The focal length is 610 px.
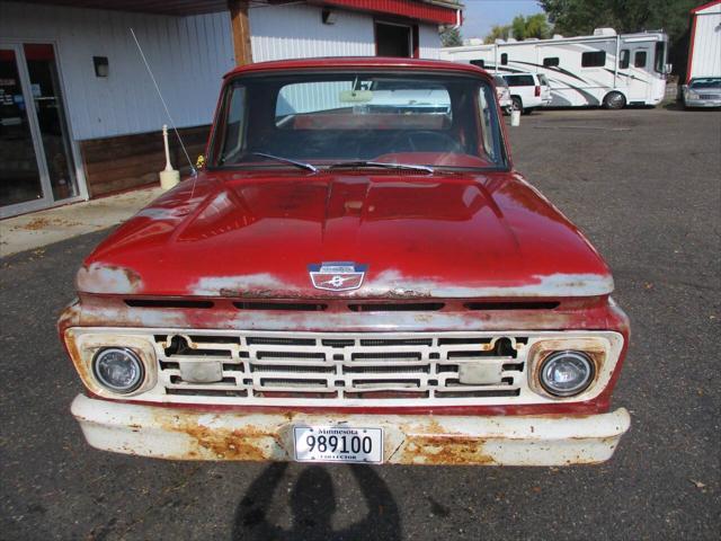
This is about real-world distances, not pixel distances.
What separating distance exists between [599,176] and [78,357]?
33.8 ft

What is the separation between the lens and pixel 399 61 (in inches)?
135

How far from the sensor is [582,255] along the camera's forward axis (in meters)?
2.18

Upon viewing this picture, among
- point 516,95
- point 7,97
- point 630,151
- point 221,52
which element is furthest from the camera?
point 516,95

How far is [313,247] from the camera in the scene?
2.18 metres

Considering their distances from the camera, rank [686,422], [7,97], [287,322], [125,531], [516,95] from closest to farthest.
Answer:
1. [287,322]
2. [125,531]
3. [686,422]
4. [7,97]
5. [516,95]

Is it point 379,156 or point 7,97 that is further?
point 7,97

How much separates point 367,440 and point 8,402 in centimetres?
239

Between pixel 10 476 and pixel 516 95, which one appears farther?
pixel 516 95

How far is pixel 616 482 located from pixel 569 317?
3.71 ft

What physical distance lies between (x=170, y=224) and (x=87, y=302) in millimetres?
468

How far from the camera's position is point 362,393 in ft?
7.29

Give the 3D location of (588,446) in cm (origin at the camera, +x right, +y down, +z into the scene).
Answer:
(81, 63, 218)

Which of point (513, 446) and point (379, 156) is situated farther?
point (379, 156)

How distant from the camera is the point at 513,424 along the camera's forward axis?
2.16m

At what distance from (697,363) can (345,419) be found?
2.70m

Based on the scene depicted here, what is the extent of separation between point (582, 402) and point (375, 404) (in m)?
0.75

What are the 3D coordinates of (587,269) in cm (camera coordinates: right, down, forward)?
(78, 0, 210)

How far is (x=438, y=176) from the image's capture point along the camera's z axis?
3088mm

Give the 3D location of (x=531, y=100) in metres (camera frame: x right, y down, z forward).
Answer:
(7.16, -7.11, 25.78)

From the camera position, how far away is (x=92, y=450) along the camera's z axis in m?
3.03

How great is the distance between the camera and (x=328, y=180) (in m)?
2.98

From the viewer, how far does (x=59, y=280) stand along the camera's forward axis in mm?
5590
